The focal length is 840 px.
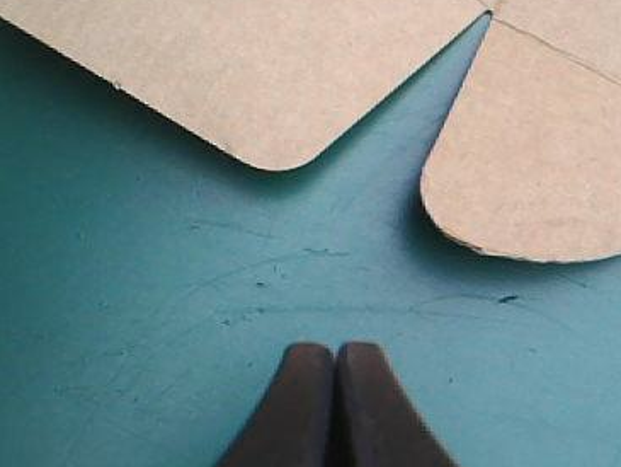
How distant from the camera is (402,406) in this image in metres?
0.100

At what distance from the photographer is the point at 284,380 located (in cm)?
10.5

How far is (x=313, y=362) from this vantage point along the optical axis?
4.39 inches

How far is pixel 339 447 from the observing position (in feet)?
0.329
